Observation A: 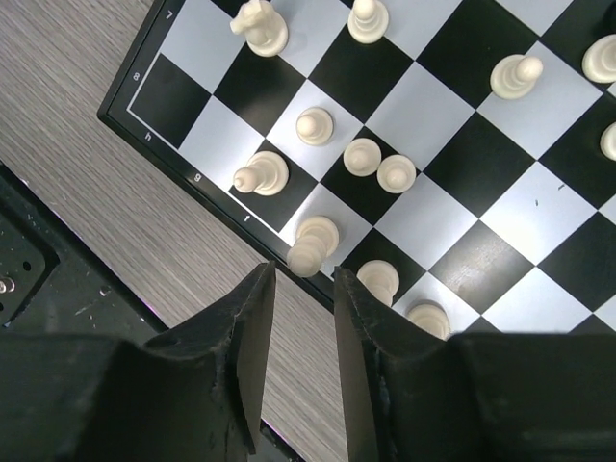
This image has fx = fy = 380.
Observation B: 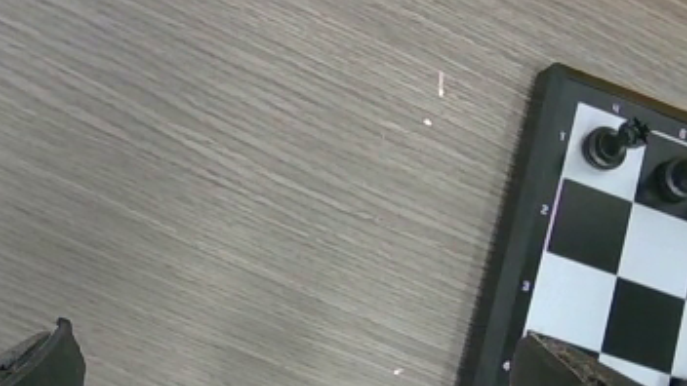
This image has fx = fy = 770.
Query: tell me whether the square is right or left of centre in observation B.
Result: right
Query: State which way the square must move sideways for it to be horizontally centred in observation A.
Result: left
